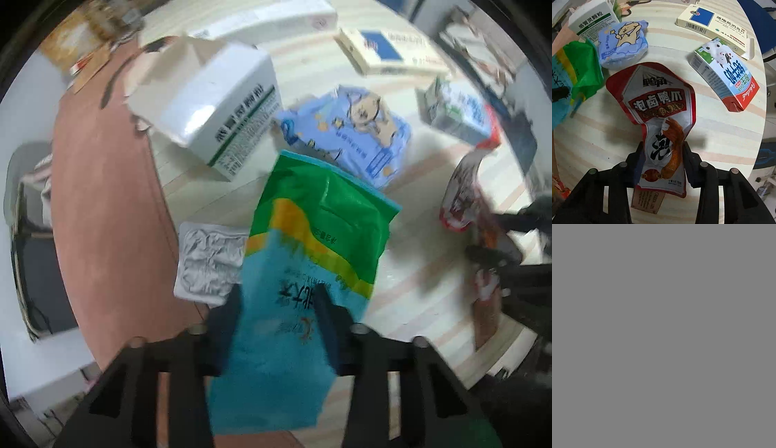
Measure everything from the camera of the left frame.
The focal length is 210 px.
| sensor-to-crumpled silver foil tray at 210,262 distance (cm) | 26.3 |
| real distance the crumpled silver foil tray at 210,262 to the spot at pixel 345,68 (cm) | 35.6 |
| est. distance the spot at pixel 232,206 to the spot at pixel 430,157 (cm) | 28.7 |
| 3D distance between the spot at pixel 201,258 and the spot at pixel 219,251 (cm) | 2.8 |
